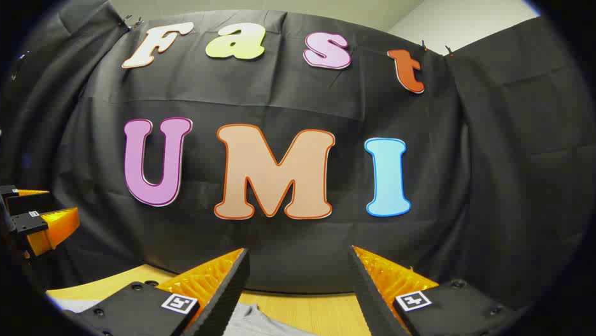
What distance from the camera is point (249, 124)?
2.135 feet

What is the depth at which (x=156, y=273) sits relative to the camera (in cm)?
56.5

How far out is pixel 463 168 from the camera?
0.703 metres

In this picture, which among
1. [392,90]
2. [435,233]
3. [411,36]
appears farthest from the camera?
[411,36]

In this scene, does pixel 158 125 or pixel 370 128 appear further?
pixel 370 128

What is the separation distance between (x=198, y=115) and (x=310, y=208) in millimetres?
517

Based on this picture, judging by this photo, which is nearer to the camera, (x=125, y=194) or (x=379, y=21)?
(x=125, y=194)

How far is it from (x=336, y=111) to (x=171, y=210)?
2.307ft

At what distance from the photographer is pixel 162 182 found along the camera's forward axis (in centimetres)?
56.0

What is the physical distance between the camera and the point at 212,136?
24.38 inches

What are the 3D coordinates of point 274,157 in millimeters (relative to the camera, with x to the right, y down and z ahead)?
(-76, -39, 648)

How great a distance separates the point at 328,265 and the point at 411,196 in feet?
1.355

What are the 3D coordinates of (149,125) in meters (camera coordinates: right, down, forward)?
(-0.525, -0.168, 0.571)

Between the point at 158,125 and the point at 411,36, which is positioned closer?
the point at 158,125

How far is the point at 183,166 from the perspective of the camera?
59.1 centimetres

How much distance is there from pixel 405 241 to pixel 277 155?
586mm

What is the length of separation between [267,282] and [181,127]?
0.662 meters

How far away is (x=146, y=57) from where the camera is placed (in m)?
0.556

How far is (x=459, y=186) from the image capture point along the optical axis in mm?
691

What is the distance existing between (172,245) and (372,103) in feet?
3.161

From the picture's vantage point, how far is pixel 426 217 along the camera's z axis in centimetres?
65.9

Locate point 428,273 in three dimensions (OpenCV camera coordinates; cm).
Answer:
(55.3, 50.9, 62.4)

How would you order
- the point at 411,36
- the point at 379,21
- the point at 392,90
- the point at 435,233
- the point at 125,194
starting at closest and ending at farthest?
the point at 125,194
the point at 435,233
the point at 392,90
the point at 411,36
the point at 379,21
